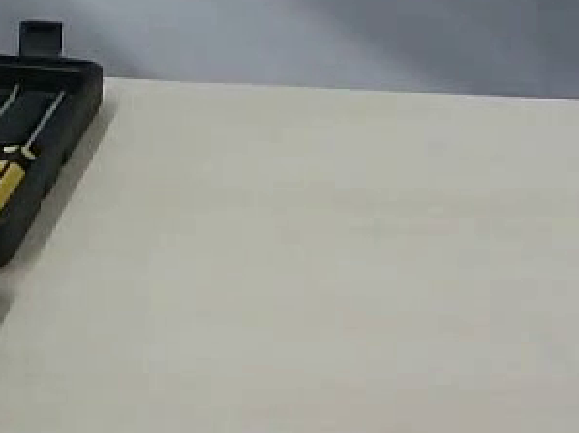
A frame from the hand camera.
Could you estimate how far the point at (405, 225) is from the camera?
I'd say 48.5 cm.
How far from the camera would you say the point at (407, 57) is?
73.9 cm.
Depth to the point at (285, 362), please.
I'd say 38.7 cm.
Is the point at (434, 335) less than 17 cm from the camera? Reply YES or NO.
NO
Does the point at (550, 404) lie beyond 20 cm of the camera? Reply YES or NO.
YES
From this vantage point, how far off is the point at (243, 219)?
Somewhere near 48.7 cm.
